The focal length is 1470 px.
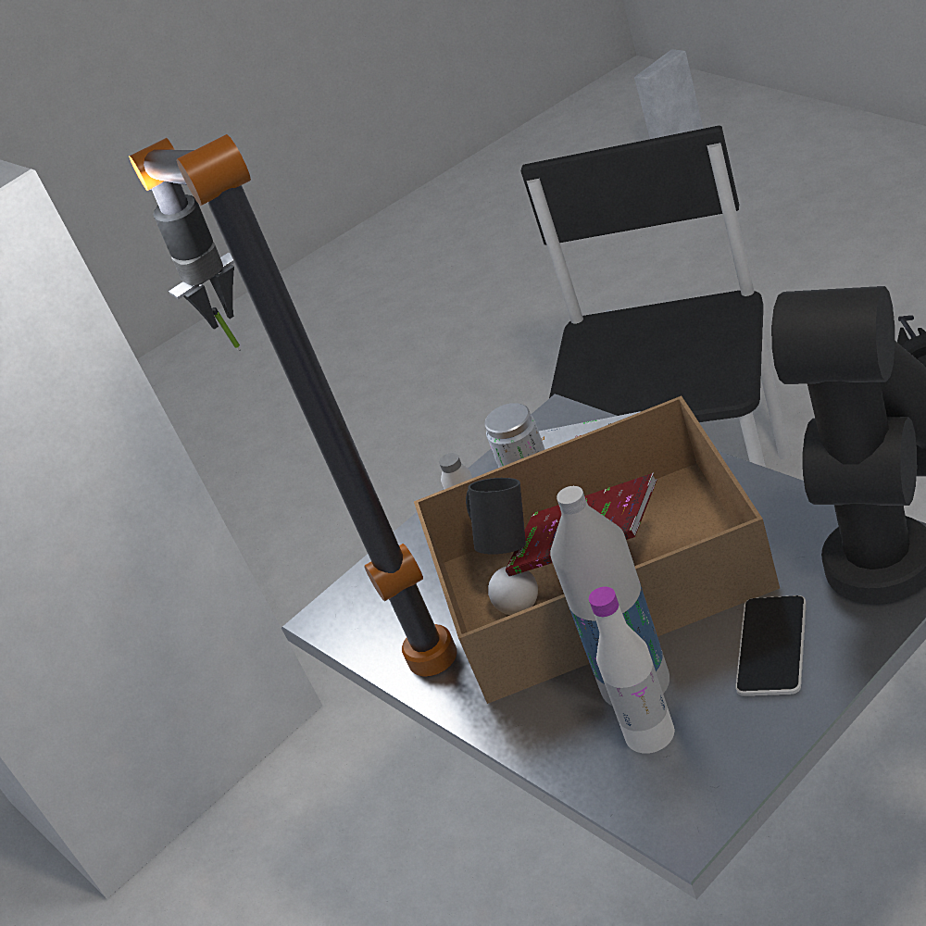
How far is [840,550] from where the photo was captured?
183.2 centimetres

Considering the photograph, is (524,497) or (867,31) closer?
(524,497)

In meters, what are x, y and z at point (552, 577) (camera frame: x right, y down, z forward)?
(0.122, 0.156, 2.007)

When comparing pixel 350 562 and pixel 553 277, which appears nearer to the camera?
pixel 350 562

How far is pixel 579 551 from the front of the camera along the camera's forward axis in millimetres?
1644

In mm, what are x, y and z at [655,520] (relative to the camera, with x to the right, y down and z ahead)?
(266, 80, 2032)

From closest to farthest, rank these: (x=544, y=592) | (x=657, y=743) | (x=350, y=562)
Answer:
(x=657, y=743), (x=544, y=592), (x=350, y=562)

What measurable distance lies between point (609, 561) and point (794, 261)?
2.586 meters

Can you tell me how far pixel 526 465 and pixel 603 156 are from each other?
45.81 inches

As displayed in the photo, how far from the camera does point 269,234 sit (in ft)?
15.975

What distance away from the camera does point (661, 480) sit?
2096mm

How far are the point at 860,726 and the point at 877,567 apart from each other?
1.054 m

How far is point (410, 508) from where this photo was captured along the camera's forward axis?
12.128ft

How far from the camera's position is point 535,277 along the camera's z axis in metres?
4.396

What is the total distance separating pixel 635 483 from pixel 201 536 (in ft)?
3.990

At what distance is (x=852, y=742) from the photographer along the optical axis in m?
2.724

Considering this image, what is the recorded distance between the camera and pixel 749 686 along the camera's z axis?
174.2 centimetres
